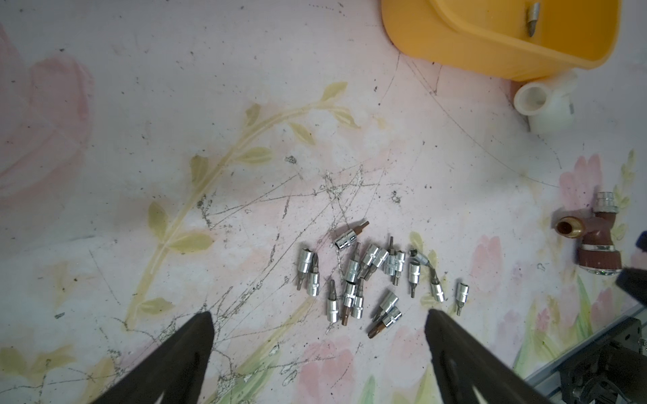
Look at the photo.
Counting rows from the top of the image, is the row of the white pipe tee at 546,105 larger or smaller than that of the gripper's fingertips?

smaller

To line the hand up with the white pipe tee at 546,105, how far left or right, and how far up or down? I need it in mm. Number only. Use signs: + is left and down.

[-244, -60]

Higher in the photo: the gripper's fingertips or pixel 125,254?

pixel 125,254

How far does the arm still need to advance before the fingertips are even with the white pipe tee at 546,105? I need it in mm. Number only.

197

